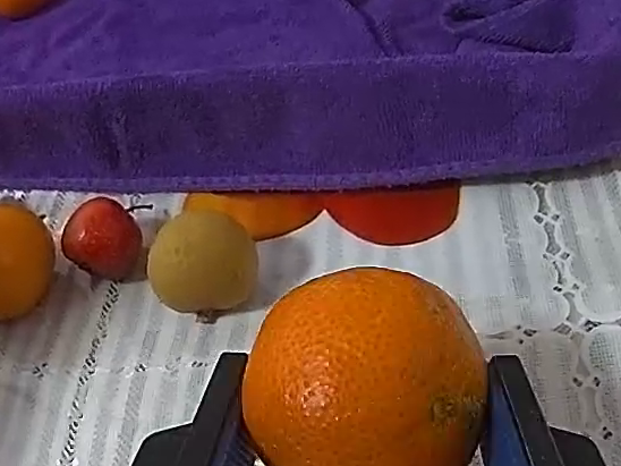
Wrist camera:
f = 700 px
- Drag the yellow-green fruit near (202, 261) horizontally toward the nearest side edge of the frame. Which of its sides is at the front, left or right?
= left
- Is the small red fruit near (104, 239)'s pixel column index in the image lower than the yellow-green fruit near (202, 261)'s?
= yes
